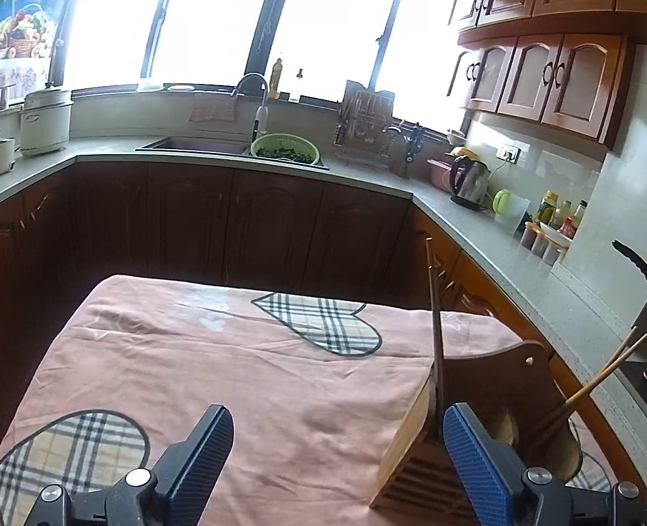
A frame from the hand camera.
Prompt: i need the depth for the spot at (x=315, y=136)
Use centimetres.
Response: 179.3

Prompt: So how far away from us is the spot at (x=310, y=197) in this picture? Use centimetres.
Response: 135.2

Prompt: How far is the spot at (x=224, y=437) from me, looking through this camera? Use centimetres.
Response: 9.9

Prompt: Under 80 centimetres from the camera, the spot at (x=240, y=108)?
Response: no

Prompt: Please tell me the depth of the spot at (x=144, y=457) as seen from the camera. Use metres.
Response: 0.236

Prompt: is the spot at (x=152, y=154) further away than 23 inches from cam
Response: yes

